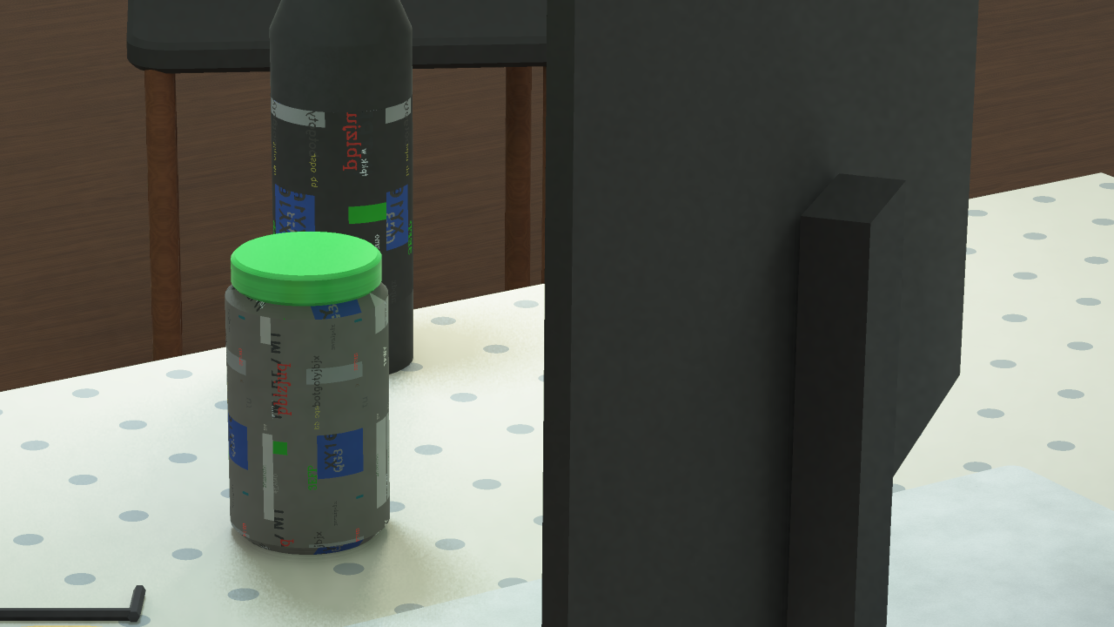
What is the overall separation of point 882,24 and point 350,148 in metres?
0.568

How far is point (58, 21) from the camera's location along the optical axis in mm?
5185

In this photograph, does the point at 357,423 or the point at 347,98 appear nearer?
the point at 357,423

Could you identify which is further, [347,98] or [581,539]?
[347,98]

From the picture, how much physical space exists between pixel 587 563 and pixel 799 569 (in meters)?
0.255

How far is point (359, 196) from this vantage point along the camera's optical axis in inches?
72.04

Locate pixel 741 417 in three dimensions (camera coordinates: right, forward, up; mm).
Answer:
(62, 1160, -35)

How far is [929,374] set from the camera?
146.5cm

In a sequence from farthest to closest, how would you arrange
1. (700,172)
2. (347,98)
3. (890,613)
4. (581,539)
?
(347,98) → (890,613) → (700,172) → (581,539)

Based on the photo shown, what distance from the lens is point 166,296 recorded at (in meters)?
3.325

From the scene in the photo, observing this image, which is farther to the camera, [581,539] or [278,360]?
[278,360]

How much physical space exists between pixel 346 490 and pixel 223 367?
0.904ft

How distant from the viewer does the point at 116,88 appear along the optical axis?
482.8cm

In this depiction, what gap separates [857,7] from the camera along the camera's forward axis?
125.8cm

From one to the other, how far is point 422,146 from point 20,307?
0.799 metres

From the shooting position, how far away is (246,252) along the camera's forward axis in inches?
63.76

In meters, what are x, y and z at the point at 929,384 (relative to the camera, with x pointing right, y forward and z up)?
(0.159, 1.470, -0.030)

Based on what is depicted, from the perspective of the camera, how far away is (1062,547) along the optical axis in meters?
1.645

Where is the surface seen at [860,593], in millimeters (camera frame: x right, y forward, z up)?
(110, 1248, -101)

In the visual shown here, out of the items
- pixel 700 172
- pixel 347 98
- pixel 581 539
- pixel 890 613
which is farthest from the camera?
pixel 347 98

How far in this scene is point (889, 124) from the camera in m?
1.332

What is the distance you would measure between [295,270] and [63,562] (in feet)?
0.587

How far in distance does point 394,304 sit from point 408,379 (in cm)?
4.1
